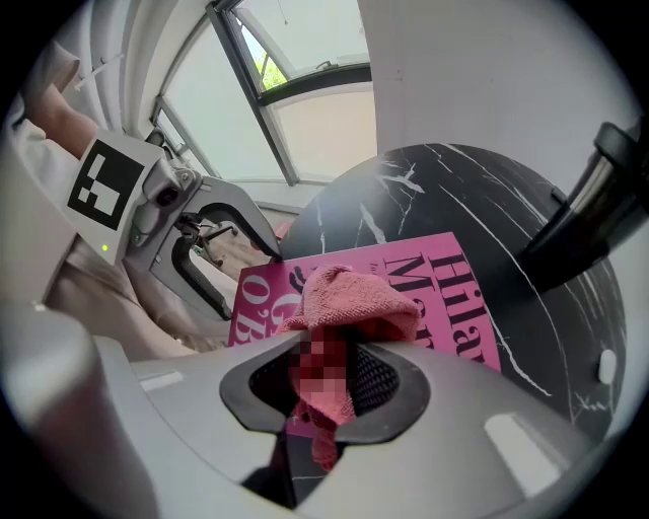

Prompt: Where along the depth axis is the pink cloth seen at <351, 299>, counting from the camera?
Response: 9.2 cm

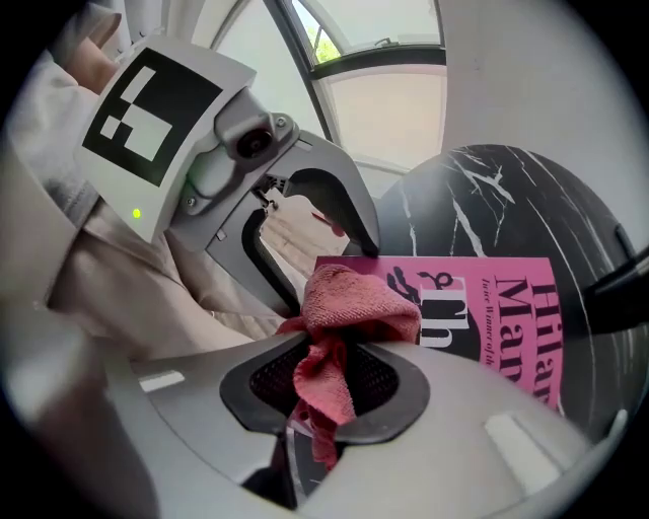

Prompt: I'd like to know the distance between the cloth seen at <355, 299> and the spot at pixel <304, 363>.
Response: 4.9 cm

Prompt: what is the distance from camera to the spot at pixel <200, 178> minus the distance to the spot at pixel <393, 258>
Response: -6.1 cm

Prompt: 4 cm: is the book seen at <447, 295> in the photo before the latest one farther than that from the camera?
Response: Yes

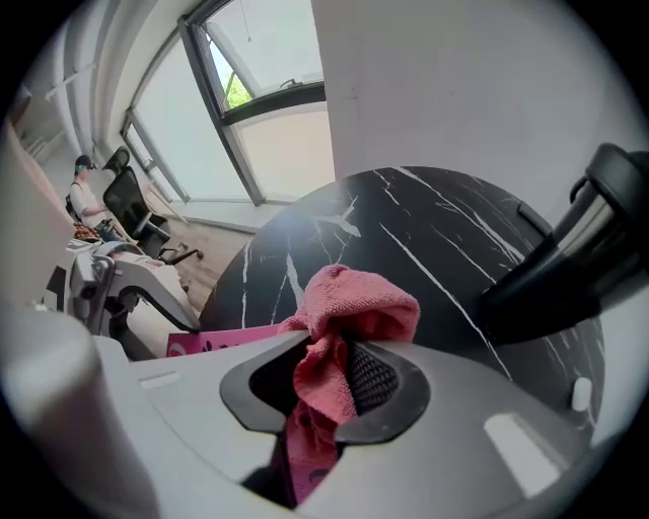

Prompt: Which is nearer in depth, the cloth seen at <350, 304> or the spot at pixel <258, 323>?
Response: The cloth seen at <350, 304>

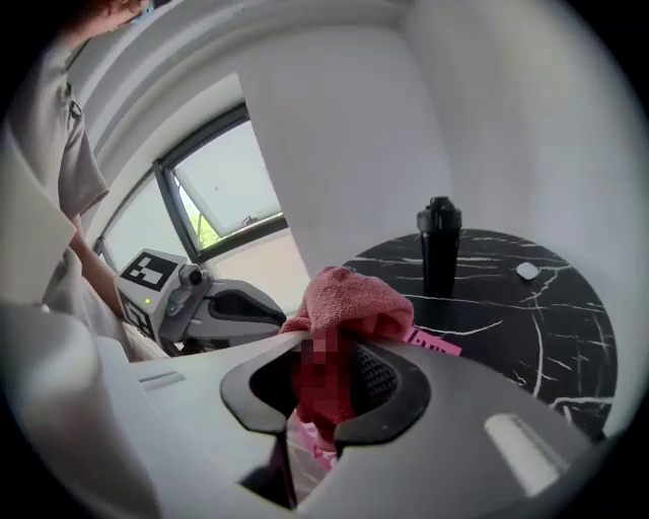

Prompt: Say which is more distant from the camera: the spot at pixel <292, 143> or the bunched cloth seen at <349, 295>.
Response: The spot at pixel <292, 143>

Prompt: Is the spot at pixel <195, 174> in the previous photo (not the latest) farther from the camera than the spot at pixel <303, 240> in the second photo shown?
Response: Yes

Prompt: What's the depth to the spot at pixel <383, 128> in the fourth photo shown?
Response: 63.6 cm

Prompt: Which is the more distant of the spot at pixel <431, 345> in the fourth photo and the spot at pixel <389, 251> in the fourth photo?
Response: The spot at pixel <389, 251> in the fourth photo

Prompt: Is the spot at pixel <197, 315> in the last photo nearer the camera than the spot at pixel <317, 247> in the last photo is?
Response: Yes

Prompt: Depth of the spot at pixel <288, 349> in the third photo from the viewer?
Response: 7.4 cm

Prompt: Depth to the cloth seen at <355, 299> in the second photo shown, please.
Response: 9.3 cm

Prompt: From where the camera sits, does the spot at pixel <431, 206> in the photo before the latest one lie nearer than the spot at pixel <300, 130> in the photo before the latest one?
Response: Yes

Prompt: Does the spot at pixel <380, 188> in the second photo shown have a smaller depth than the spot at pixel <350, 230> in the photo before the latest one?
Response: No

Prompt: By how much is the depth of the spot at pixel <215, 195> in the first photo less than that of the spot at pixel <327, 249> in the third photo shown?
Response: 8.9 cm

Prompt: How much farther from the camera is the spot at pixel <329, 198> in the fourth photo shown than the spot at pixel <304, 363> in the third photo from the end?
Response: 68.7 cm

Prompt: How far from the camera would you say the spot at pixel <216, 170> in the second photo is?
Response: 6.8 cm

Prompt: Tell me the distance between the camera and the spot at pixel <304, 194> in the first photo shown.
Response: 142.1 cm

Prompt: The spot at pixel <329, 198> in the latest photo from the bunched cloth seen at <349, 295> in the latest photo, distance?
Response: 74.8 cm

